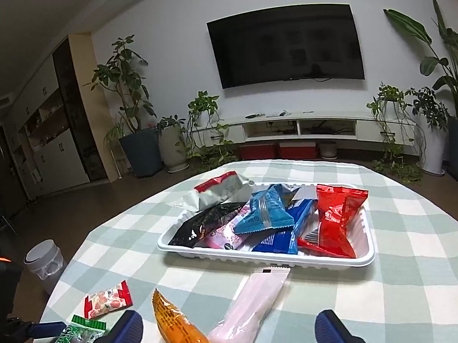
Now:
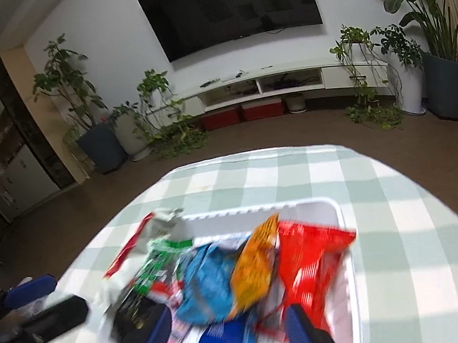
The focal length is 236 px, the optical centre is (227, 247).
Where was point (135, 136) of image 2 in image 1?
[176, 149]
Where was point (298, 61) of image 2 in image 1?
[337, 111]
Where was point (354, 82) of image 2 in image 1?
[384, 137]
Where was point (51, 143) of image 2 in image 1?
[94, 134]
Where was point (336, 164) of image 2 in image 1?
[357, 176]
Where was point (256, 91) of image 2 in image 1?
[295, 132]
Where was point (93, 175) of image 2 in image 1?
[126, 177]
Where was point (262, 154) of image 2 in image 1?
[303, 162]
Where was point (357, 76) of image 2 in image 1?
[387, 132]
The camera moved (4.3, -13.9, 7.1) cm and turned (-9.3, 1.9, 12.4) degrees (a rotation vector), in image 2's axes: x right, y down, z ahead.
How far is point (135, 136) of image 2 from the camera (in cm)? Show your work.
In image 1: (176, 149)
Lens distortion: too large to triangulate
Depth ≈ 191.6 cm
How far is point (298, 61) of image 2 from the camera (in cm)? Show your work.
In image 1: (337, 111)
Lens distortion: too large to triangulate
Depth ≈ 138.8 cm
